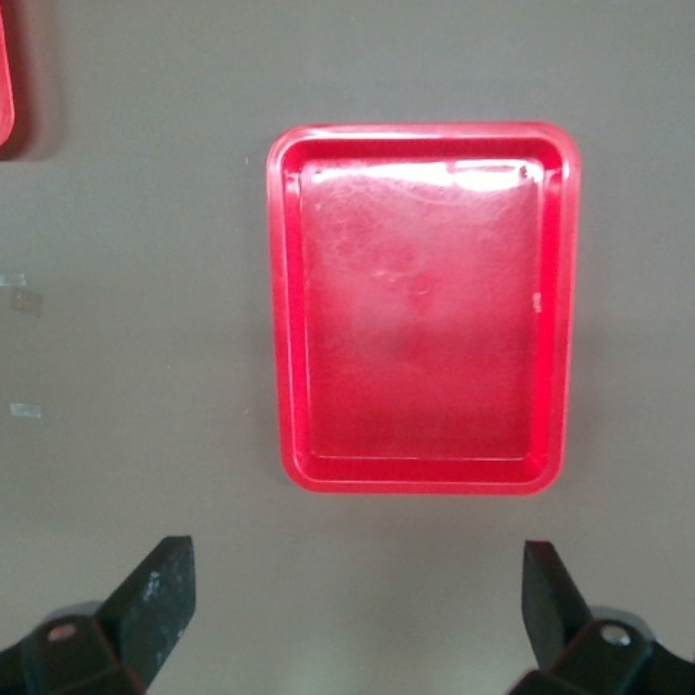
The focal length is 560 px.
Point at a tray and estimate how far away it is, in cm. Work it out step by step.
Pixel: (422, 239)
Edges: (422, 125), (422, 493)
Apparent size = 493 − 125 = 368 px
Physical size ≈ 33.2 cm
Distance = focal length × physical size / apparent size = 560 × 33.2 / 368 = 50.5 cm
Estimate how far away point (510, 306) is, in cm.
51.9
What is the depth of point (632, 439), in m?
0.542
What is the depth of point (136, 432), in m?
0.564
